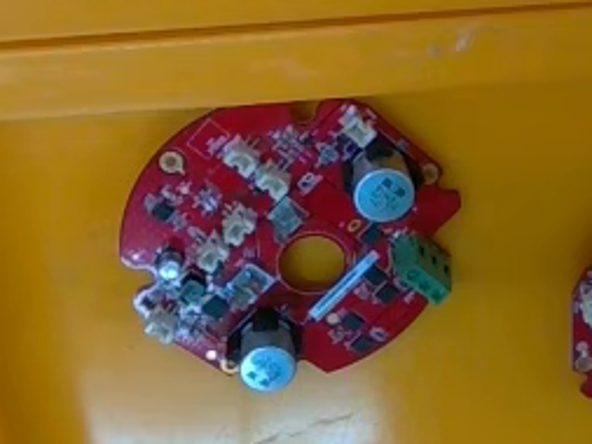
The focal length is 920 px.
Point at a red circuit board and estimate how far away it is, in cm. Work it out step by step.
Pixel: (188, 195)
Endpoints: (122, 236), (431, 236)
Apparent size = 431 − 122 = 309 px
Real size ≈ 8.6 cm
Distance from the camera = focal length × real size ÷ apparent size = 920 × 8.6 ÷ 309 = 25.6 cm
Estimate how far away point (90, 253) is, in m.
0.266
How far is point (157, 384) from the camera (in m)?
0.285
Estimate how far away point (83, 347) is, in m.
0.278
